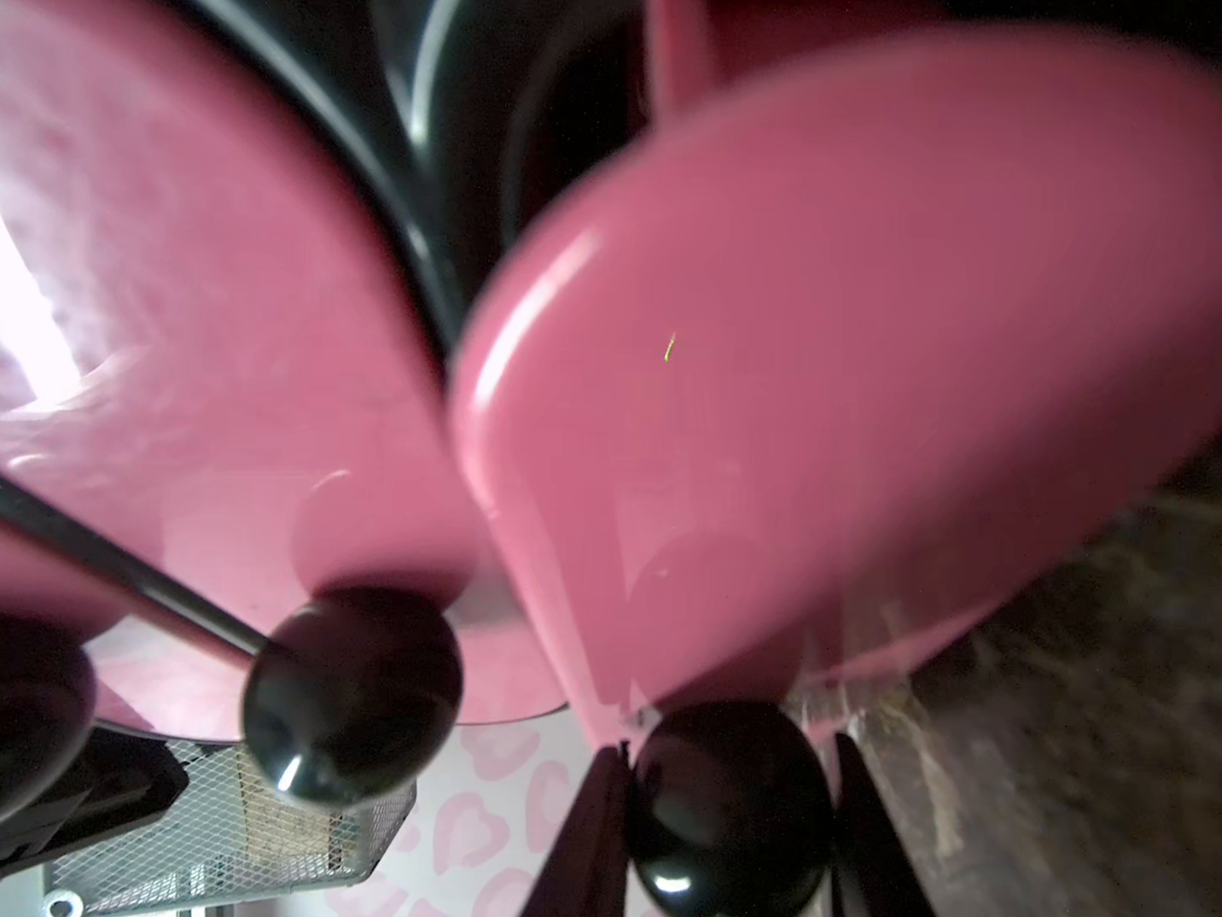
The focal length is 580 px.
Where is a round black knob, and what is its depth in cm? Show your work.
Location: (730, 832)
Opposite edges: (628, 825), (831, 825)
Span in the image = 831 − 628 = 203 px
Actual span ≈ 2.7 cm
Distance = focal length × actual span ÷ span in the image = 580 × 2.7 ÷ 203 = 7.7 cm
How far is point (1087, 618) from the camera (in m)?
0.06
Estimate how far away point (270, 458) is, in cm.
6.1
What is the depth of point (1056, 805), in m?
0.07
